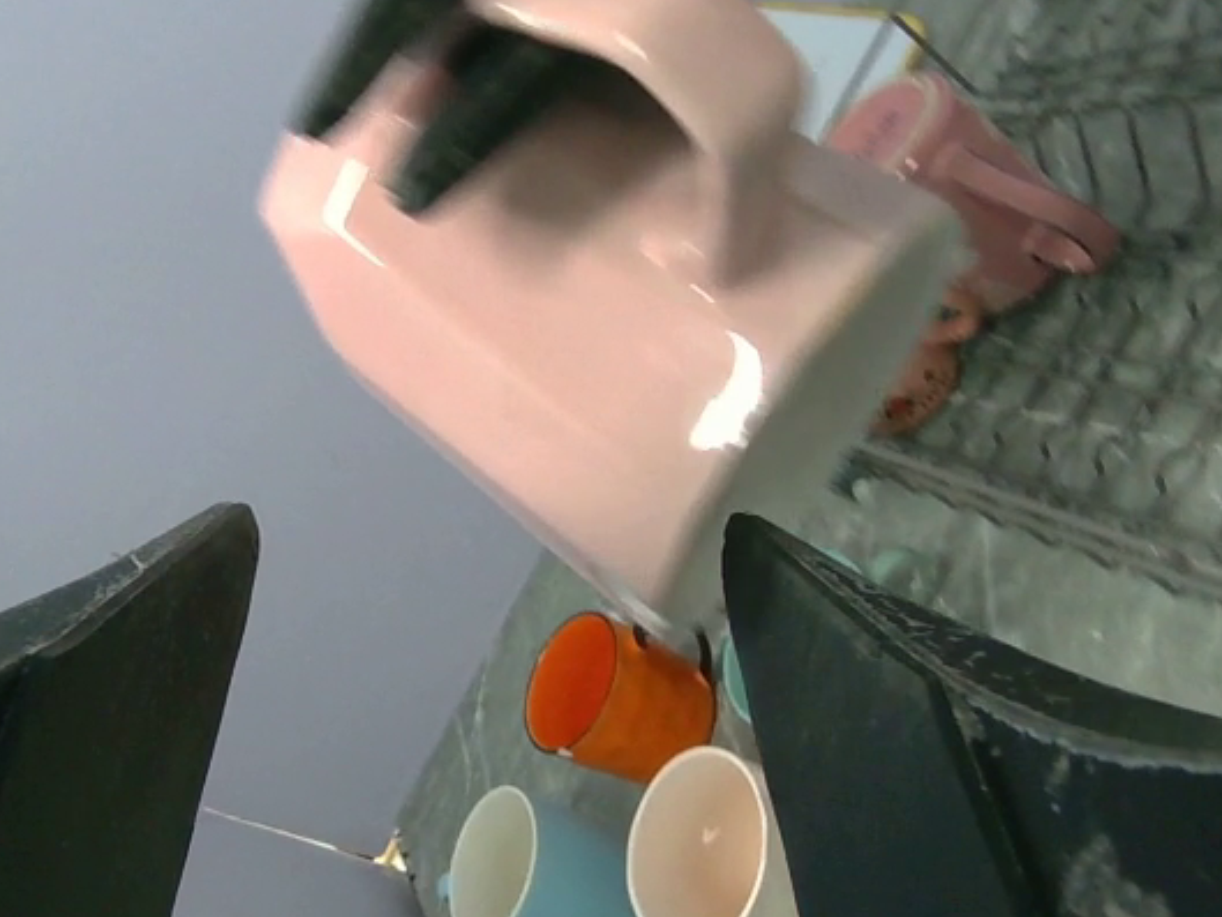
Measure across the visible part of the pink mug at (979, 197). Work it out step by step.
True span ≈ 13.5 cm
Edge pixels: (874, 92), (1056, 274)
Span in the image = √((1056 - 874)² + (274 - 92)²) = 257 px
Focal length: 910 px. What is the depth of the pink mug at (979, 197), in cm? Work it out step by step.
Distance from the camera = focal length × true span / span in the image = 910 × 13.5 / 257 = 47.8 cm
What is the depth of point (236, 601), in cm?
14.2
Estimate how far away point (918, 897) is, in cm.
8.5
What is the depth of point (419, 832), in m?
0.787
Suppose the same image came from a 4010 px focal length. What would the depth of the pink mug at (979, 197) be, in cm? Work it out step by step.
Distance from the camera = focal length × true span / span in the image = 4010 × 13.5 / 257 = 210.6 cm
